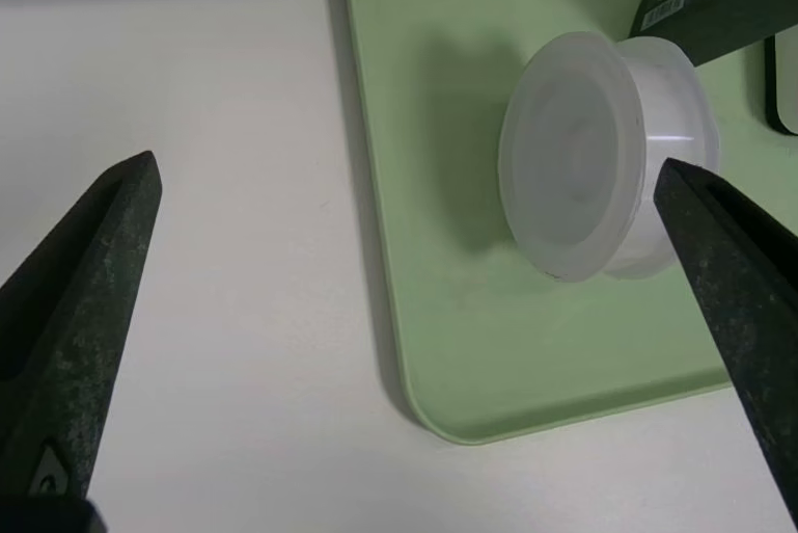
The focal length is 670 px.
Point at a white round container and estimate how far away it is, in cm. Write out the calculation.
Location: (606, 107)
Opposite edges: (609, 41), (609, 273)
Span in pixels = 273 - 41 = 232 px
Actual span ≈ 9.0 cm
Distance = focal length · actual span / span in pixels = 670 · 9.0 / 232 = 26.0 cm
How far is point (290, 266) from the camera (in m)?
0.30
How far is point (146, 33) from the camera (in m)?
0.30
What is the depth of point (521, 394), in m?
0.32
